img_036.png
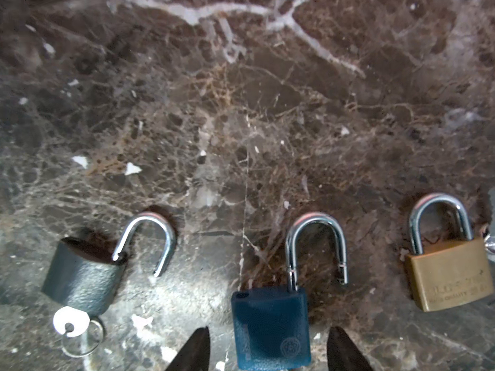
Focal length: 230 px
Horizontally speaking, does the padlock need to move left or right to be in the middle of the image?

Left.

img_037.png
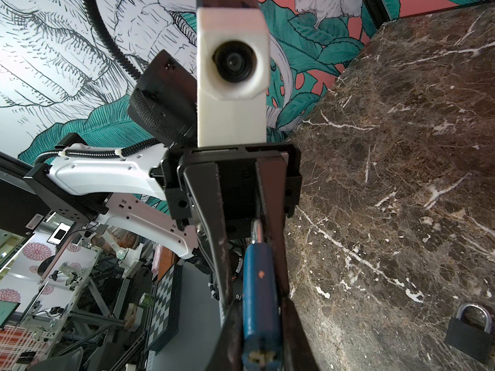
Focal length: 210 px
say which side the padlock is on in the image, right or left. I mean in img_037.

Right.

